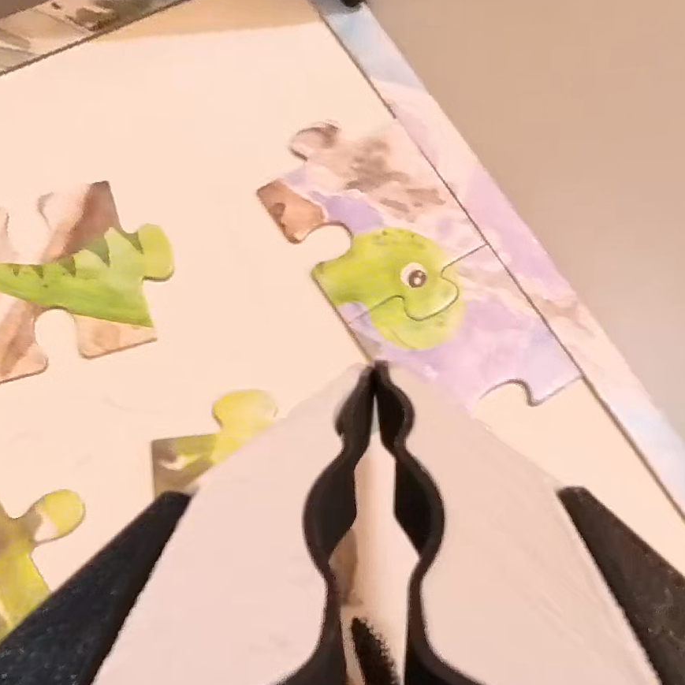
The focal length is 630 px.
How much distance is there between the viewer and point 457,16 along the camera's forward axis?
0.211 meters

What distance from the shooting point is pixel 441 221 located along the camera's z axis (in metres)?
0.185

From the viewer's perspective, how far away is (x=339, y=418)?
0.367 feet

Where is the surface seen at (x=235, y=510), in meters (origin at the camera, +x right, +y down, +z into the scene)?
(-0.015, 0.025, 0.090)

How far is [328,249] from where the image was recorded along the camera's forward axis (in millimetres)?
180

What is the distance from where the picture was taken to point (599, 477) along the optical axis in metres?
0.160

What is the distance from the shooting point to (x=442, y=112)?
0.650 feet

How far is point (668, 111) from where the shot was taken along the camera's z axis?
20.3cm

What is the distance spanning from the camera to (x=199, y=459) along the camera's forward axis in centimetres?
15.7

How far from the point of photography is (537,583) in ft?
0.243
